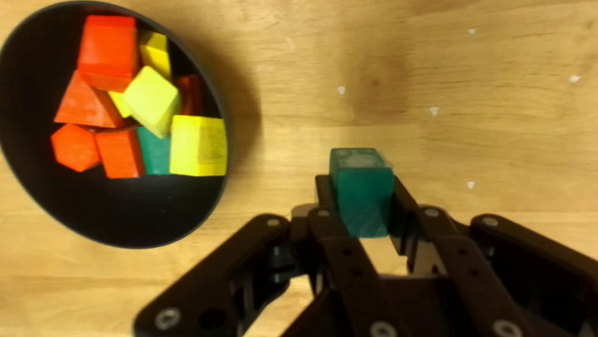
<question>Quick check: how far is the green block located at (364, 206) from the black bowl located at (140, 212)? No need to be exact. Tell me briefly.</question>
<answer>roughly 22 cm</answer>
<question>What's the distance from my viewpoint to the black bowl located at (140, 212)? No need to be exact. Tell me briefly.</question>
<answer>Looks like 29 cm.</answer>
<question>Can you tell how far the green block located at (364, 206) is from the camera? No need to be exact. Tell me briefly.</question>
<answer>Close to 15 cm.</answer>
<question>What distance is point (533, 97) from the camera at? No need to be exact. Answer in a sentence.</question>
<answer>It's roughly 25 cm from the lens.</answer>
